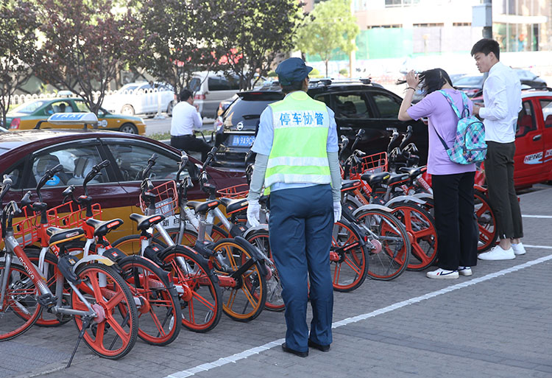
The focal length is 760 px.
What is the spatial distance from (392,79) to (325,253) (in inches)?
1835

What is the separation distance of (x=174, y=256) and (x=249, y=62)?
13866mm

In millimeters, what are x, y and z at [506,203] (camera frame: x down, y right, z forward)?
(141, 2331, 7715)

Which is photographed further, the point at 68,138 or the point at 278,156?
the point at 68,138

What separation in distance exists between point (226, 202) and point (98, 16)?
551 inches

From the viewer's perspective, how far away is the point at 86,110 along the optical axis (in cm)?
2402

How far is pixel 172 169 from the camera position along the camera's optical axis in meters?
7.69

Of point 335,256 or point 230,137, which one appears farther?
point 230,137

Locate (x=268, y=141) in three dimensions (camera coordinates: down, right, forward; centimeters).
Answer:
(-32, -5, 505)

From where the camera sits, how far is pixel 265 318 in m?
6.14

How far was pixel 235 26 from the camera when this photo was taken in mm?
18031

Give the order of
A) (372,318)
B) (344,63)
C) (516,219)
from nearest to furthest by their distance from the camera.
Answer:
(372,318) < (516,219) < (344,63)

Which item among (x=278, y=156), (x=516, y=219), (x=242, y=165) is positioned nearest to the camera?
(x=278, y=156)

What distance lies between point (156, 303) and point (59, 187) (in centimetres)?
185

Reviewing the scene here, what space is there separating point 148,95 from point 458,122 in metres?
30.1

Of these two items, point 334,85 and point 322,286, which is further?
point 334,85

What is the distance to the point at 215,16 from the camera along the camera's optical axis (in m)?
17.8

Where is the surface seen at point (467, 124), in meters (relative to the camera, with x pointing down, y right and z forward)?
(-0.57, 1.71, 6.80)

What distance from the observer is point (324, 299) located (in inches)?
203

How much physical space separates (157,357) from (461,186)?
3365 mm

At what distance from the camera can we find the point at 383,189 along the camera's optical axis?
8.16 m

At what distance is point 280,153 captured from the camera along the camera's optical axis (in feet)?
16.5

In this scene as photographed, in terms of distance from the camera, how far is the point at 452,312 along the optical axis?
6.05 m
